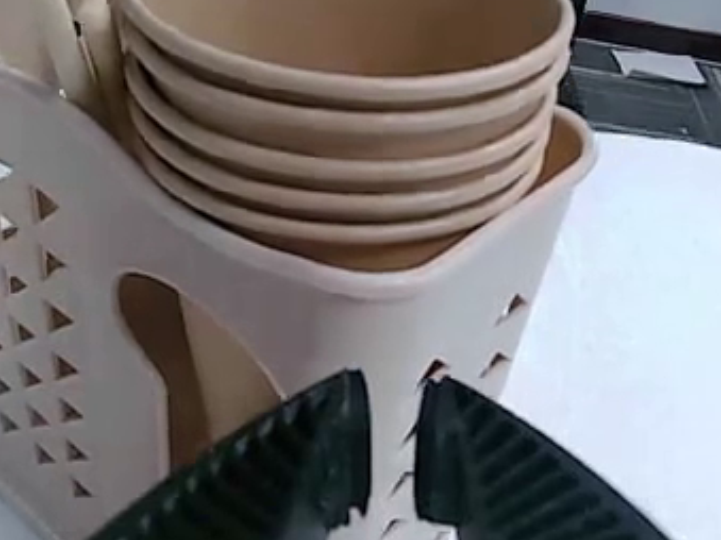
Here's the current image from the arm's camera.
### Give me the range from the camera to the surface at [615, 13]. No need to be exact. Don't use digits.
One hundred ninety-seven centimetres.

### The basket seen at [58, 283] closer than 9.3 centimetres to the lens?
No.

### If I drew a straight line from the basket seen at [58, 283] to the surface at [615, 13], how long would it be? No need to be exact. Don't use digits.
One hundred ninety-four centimetres.

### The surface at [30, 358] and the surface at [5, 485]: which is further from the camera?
The surface at [5, 485].

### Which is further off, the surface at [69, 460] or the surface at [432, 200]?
The surface at [69, 460].

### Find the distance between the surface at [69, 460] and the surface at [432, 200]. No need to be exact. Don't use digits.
Fourteen centimetres.

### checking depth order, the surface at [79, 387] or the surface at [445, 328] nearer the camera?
The surface at [445, 328].

